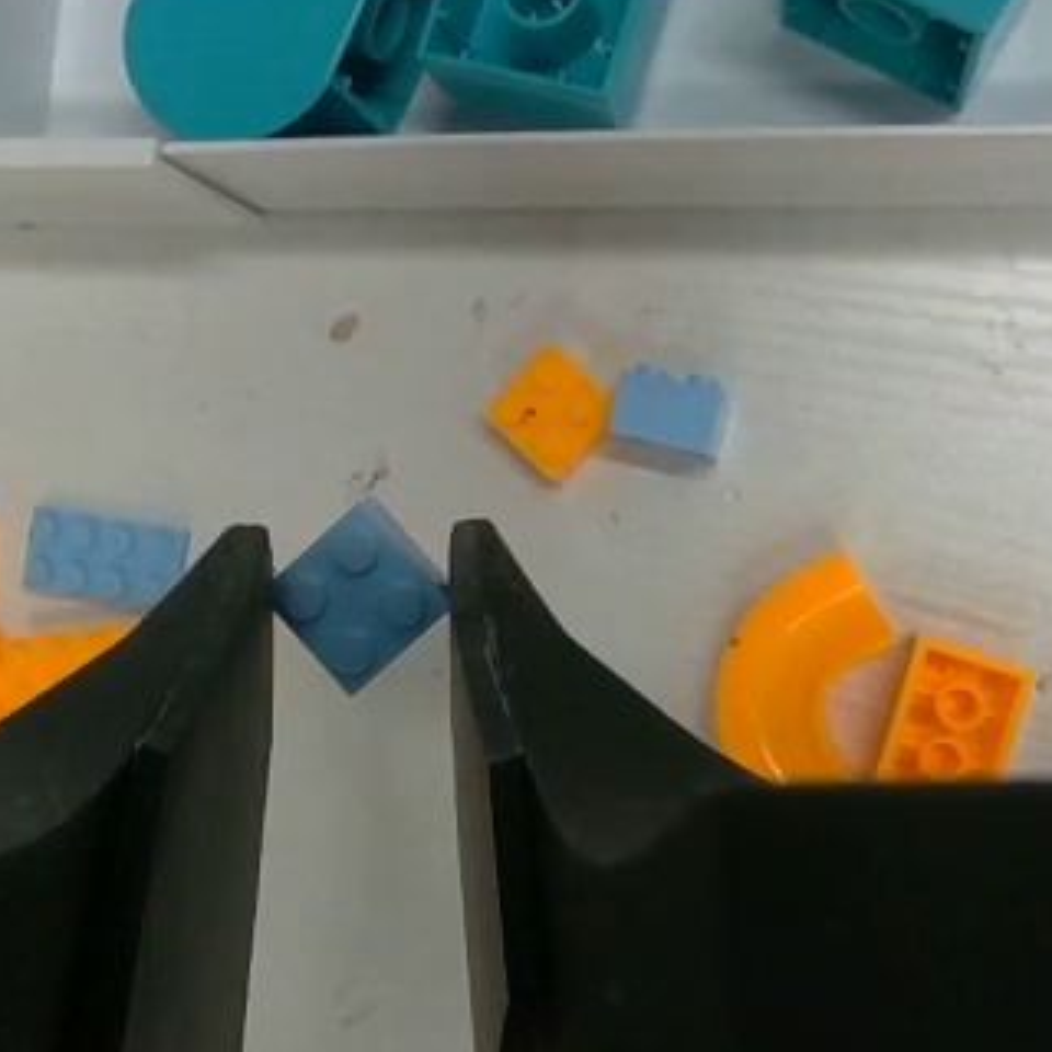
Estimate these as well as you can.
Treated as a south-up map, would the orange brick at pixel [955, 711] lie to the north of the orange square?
Yes.
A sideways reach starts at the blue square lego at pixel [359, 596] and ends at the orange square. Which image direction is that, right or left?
Right.
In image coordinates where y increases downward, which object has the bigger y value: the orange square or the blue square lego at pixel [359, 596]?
The blue square lego.
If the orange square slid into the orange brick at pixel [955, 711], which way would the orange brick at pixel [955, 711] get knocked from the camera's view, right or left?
Right.
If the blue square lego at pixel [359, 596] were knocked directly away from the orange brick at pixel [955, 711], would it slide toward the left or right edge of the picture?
Left.
